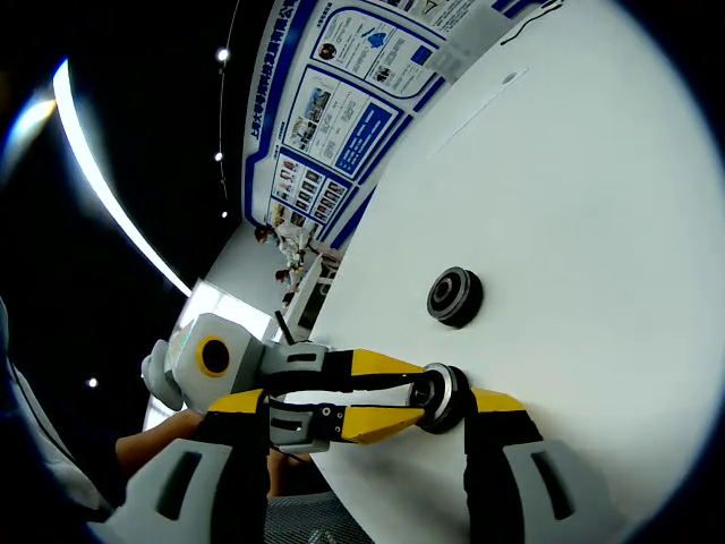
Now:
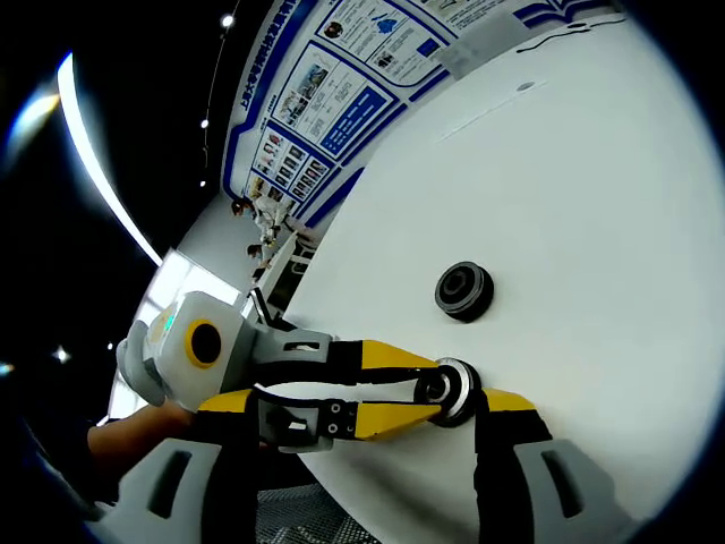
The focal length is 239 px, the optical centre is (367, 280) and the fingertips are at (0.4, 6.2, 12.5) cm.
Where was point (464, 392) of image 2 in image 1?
[447, 395]
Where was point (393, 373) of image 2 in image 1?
[383, 379]
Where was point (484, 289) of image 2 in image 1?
[470, 293]
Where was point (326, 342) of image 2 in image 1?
[322, 353]
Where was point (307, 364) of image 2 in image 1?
[306, 373]
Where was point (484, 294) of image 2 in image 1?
[470, 298]
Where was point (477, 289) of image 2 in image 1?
[462, 294]
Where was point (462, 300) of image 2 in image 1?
[449, 306]
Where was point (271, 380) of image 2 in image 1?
[279, 389]
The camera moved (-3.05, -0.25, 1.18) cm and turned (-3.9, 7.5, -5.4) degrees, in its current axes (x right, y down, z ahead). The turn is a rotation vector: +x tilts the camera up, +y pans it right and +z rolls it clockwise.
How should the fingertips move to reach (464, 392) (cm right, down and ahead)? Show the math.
Match in image 1: (447, 395)
Lens distortion: too large to triangulate
Estimated depth: about 11.3 cm
Right of the camera: about 5.3 cm
Down from the camera: about 6.1 cm
Offset = (right, down, depth) - fingertips = (5.3, 6.1, 11.3) - (0.4, 6.2, 12.5) = (4.9, -0.1, -1.2) cm
If I closed now, would that point be between the fingertips? maybe
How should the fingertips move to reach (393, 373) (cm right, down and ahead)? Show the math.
Match in image 1: (383, 379)
Lens distortion: small
With the camera's turn undone = (383, 379) rotated by (3.9, -7.5, 5.4) degrees = (343, 360)
Shift in x = 343 - 393 = -50 px
Pixels from centre = 343 - 367 = -24 px
Depth = (focal length * move right - pixels from centre * move ahead) / shift = (239 * (-3.05) - (-24) * 1.18) / (-50) = (-728.95 - (-28.32)) / (-50) = -700.63 / (-50) = 14.0 cm
Right of the camera: about 1.6 cm
Down from the camera: about 5.8 cm
Offset = (right, down, depth) - fingertips = (1.6, 5.8, 14.0) - (0.4, 6.2, 12.5) = (1.2, -0.4, 1.5) cm
If I closed now, would that point be between the fingertips? maybe
